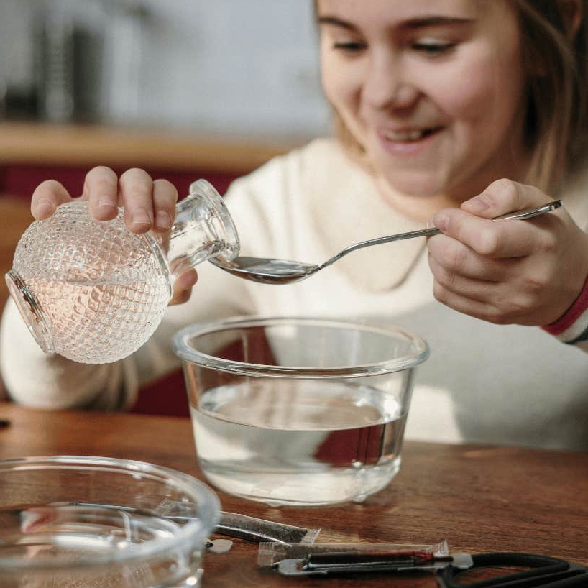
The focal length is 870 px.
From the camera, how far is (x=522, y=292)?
2.28ft

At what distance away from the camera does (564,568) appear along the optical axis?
1.76 feet

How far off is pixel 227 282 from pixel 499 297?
20.0 inches

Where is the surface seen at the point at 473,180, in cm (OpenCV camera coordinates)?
(23, -15, 113)

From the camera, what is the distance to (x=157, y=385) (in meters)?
1.92

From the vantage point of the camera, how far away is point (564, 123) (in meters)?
1.09

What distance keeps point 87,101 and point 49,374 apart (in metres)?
2.10

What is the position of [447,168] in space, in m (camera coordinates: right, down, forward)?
(0.18, -0.15, 1.05)

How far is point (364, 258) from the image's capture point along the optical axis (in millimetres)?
1150

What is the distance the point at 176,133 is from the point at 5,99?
30.7 inches

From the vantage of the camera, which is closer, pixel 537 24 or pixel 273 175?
pixel 537 24

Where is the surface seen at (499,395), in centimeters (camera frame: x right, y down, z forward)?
(26, 13, 109)

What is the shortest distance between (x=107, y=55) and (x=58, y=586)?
2.60m

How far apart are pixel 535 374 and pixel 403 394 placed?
0.46 meters

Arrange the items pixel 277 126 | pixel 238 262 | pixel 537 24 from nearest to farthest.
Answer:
pixel 238 262
pixel 537 24
pixel 277 126

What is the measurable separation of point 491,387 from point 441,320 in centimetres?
11

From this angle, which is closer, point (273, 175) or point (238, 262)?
point (238, 262)

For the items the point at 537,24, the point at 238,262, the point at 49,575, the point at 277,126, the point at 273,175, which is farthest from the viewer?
the point at 277,126

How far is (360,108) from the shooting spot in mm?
1068

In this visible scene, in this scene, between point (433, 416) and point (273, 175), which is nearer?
point (433, 416)

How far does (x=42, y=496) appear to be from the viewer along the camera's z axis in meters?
0.56

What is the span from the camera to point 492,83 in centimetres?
98

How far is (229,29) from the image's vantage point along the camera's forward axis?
8.87 ft
